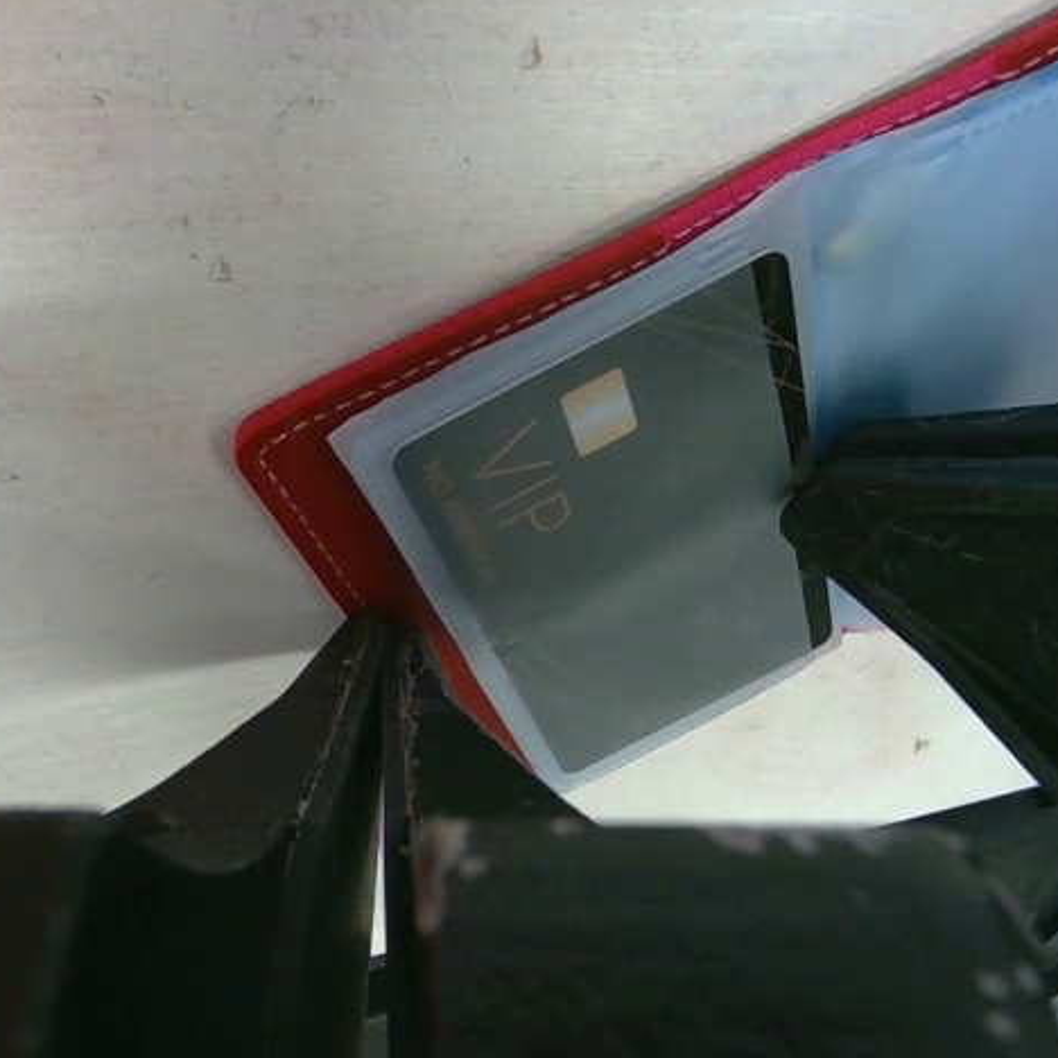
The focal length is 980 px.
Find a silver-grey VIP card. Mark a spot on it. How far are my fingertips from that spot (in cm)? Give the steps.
Where the fingertips would meet: at (383, 639), depth ≈ 14.9 cm
Silver-grey VIP card: at (600, 487), depth ≈ 13.7 cm
Ahead = object depth - fingertip depth = 13.7 - 14.9 = -1.2 cm
Right of the fingertips ≈ 3.1 cm
Down from the fingertips ≈ -2.3 cm
Distance = √(ahead² + right² + down²) = √((-1.2)² + 3.1² + (-2.3)²) = 4.0 cm
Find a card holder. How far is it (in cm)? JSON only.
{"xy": [1052, 231], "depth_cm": 13.4}
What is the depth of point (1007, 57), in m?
0.117
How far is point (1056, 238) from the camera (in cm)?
13.4
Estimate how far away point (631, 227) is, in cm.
11.9
